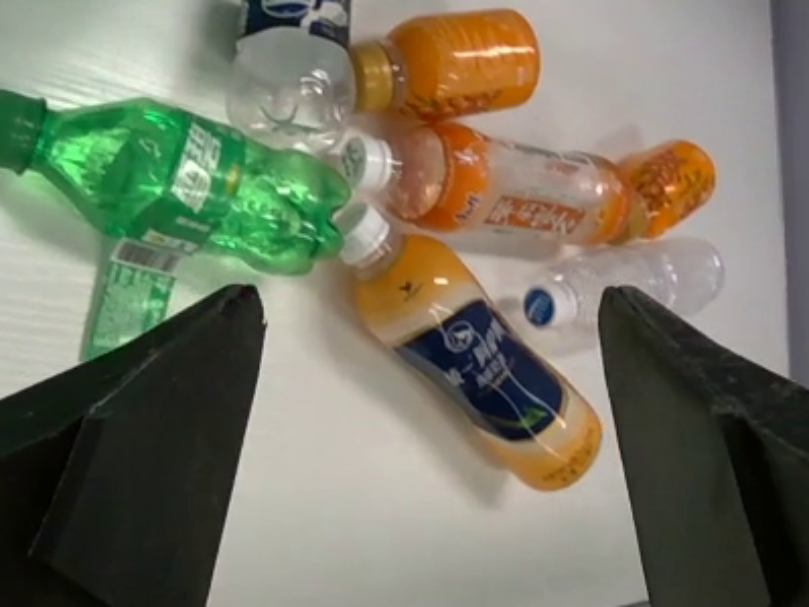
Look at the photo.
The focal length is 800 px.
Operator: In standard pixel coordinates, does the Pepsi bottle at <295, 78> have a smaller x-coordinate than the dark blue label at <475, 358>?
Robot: yes
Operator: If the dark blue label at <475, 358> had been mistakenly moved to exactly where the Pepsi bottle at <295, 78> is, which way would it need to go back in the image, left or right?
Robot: right
